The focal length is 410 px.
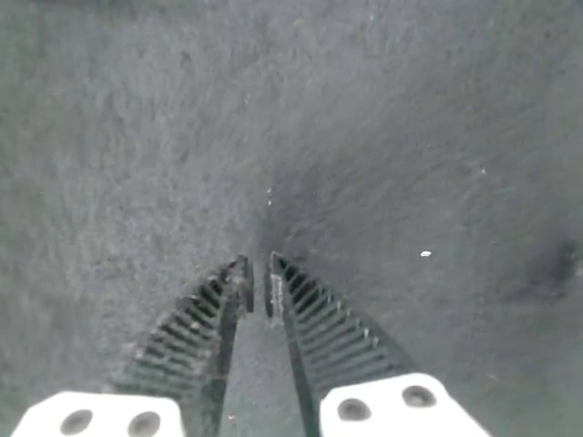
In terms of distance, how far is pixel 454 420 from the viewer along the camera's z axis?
0.071 metres

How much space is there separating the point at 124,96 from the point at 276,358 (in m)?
0.094

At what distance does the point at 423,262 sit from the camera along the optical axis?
0.434ft

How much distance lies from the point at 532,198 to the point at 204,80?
0.344 feet

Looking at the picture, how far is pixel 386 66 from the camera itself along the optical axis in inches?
4.58

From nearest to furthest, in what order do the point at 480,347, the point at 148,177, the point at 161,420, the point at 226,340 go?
the point at 161,420 → the point at 226,340 → the point at 148,177 → the point at 480,347

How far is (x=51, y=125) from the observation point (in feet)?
0.381

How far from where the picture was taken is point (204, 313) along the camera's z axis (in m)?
0.101

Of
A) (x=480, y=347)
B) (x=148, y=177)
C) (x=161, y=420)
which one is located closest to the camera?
(x=161, y=420)

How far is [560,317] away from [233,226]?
0.114 metres

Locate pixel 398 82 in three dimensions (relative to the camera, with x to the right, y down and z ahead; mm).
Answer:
(32, -37, 118)

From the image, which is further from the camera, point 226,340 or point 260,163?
point 260,163

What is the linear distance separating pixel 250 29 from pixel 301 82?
19 millimetres

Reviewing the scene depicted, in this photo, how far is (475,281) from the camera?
0.135 meters

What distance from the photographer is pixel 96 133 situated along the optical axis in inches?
4.62

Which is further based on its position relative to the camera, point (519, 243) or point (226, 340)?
point (519, 243)

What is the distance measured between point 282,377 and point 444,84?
0.347ft

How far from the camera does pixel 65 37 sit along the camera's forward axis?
11.1 centimetres

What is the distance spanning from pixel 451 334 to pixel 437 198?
4.8cm

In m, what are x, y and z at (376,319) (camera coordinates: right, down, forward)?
(0.030, 0.035, 0.137)

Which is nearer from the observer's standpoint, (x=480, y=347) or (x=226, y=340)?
(x=226, y=340)

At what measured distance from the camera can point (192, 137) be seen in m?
0.119

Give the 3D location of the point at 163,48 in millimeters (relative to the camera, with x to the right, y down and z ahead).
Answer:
(-33, -44, 112)
